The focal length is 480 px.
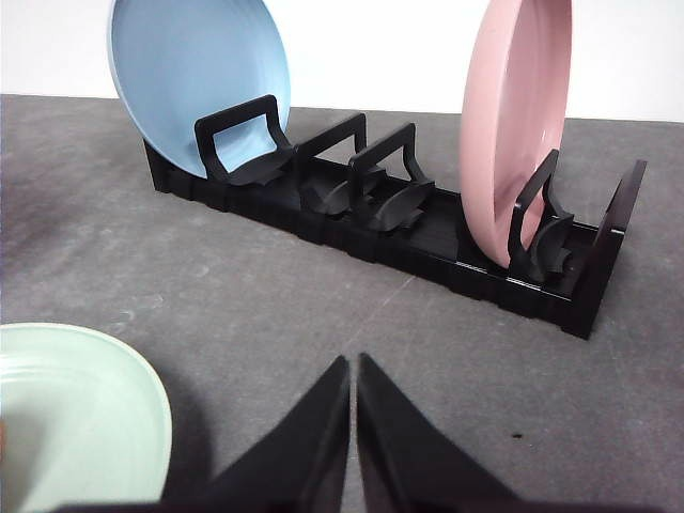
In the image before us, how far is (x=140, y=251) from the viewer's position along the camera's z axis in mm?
385

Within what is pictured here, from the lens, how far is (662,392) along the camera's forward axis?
0.885 ft

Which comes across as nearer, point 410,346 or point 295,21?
point 410,346

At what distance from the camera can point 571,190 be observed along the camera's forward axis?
1.588 feet

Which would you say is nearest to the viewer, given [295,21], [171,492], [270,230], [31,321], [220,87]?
[171,492]

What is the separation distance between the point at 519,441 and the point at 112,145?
1.794 feet

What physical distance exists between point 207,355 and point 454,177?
327 mm

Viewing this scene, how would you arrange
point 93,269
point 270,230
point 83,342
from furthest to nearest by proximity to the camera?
point 270,230
point 93,269
point 83,342

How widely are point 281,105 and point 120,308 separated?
0.953 feet

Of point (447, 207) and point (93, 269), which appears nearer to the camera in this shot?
point (93, 269)

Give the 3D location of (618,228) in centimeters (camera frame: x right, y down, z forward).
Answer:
(14.8, -1.5, 26.9)

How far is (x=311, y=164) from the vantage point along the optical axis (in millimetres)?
497

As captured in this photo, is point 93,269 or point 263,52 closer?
point 93,269

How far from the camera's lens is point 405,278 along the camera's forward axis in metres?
0.36

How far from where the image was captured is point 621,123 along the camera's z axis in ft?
2.15

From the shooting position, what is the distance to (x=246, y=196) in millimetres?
424

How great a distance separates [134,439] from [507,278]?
0.24 metres

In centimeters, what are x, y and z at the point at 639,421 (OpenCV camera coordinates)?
(15.1, 8.7, 25.4)

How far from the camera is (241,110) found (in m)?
0.46

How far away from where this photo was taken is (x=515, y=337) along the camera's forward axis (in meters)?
0.31

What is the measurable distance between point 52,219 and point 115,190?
0.219 ft

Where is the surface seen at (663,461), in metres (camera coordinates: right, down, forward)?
(0.151, 0.100, 0.234)

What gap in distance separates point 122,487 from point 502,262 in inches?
9.49
